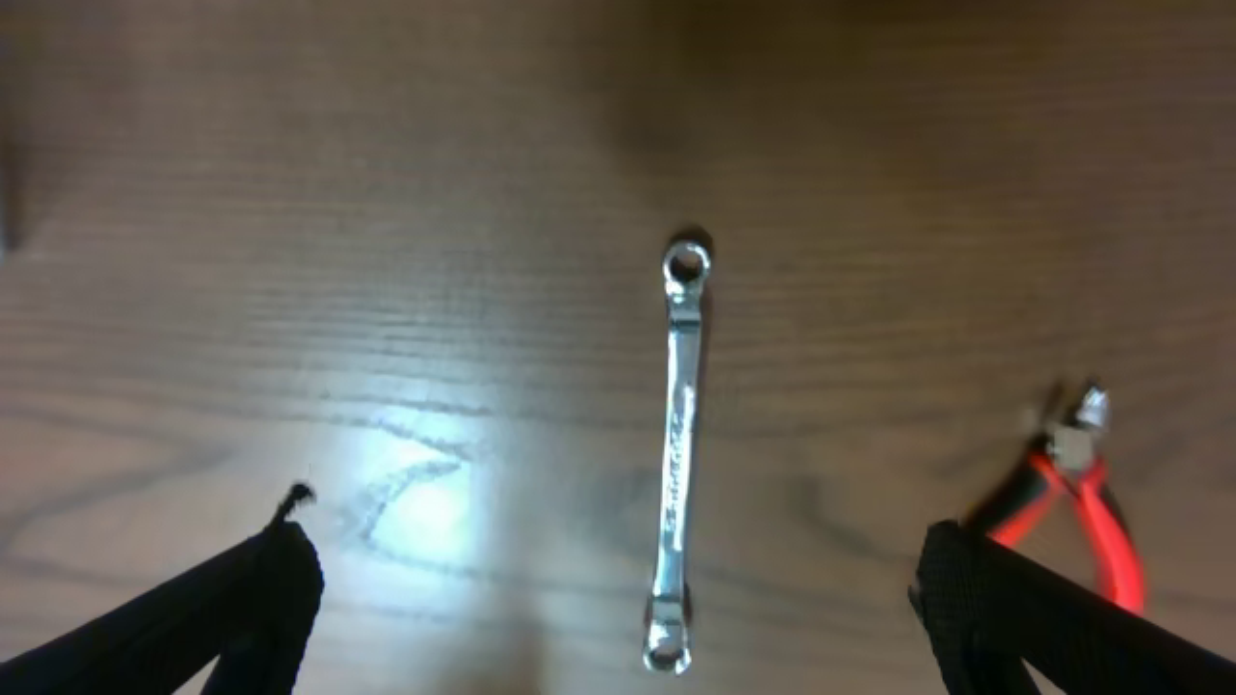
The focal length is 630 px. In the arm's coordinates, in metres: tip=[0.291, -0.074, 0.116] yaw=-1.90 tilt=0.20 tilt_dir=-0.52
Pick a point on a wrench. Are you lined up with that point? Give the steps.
Wrench: pixel (678, 454)
Going straight down, the gripper lands at: (600, 358)
Gap right in the picture ≈ 0.027 m
Gap up in the picture ≈ -0.034 m
Picture right, in the arm's axes = (cos(yaw), sin(yaw)) = (cos(-1.90), sin(-1.90)) = (-0.323, -0.946)
Picture up, in the arm's axes = (-sin(yaw), cos(yaw)) = (0.946, -0.323)
Move = gap right × picture right + gap up × picture up = 0.027 × (-0.323, -0.946) + (-0.034) × (0.946, -0.323) = (-0.041, -0.015) m
Goal = tip + move = (0.291, -0.074) + (-0.041, -0.015) = (0.250, -0.089) m
Length of the move = √((-0.041)² + (-0.015)²) = 0.044 m
Lined up (within 0.02 m)? 0.044 ≥ 0.02, so no
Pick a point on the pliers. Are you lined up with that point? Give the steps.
Pliers: pixel (1072, 491)
Going straight down, the gripper lands at: (600, 358)
Gap right in the picture ≈ 0.172 m
Gap up in the picture ≈ -0.049 m
Picture right, in the arm's axes = (cos(yaw), sin(yaw)) = (cos(-1.90), sin(-1.90)) = (-0.323, -0.946)
Picture up, in the arm's axes = (-sin(yaw), cos(yaw)) = (0.946, -0.323)
Move = gap right × picture right + gap up × picture up = 0.172 × (-0.323, -0.946) + (-0.049) × (0.946, -0.323) = (-0.102, -0.147) m
Goal = tip + move = (0.291, -0.074) + (-0.102, -0.147) = (0.189, -0.221) m
Length of the move = √((-0.102)² + (-0.147)²) = 0.179 m
Lined up (within 0.02 m)? 0.179 ≥ 0.02, so no
